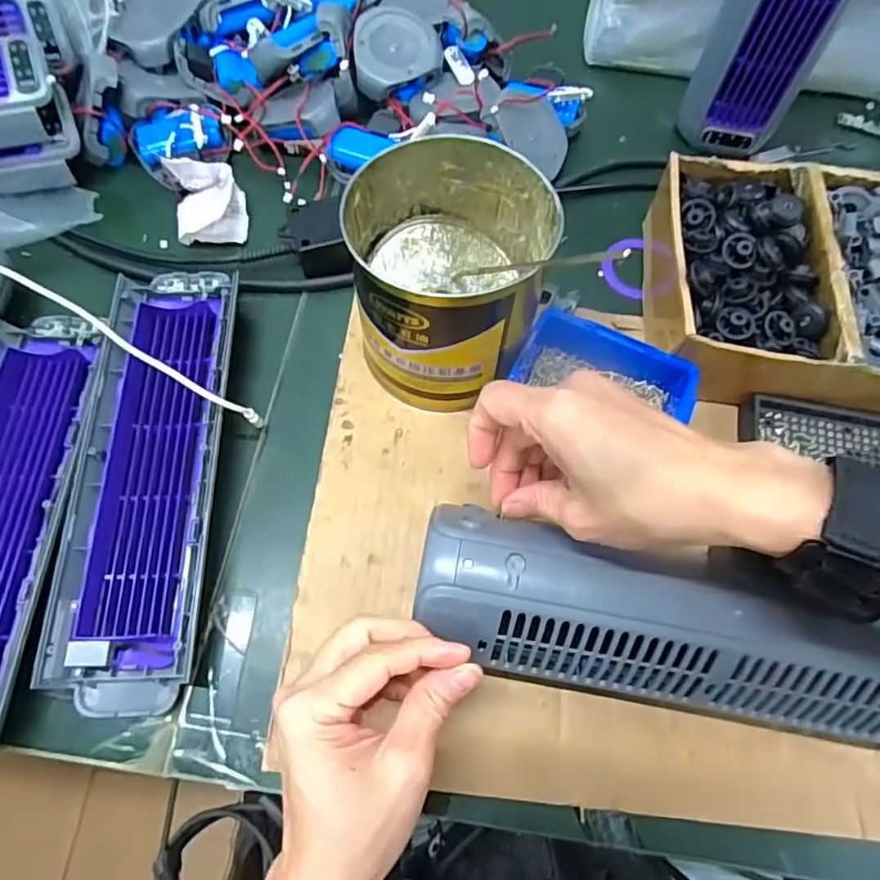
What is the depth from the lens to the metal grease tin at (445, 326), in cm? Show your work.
Edges: (450, 134), (450, 412)
True size across the view ≈ 17.9 cm
Size in the image = 412 − 134 = 278 px
Focal length ≈ 590 px
Distance from the camera = focal length × true size / size in the image = 590 × 17.9 / 278 = 38.0 cm
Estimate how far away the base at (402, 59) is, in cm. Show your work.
Edges: (381, 5), (381, 101)
True size across the view ≈ 8.4 cm
Size in the image = 101 − 5 = 96 px
Distance from the camera = focal length × true size / size in the image = 590 × 8.4 / 96 = 51.6 cm
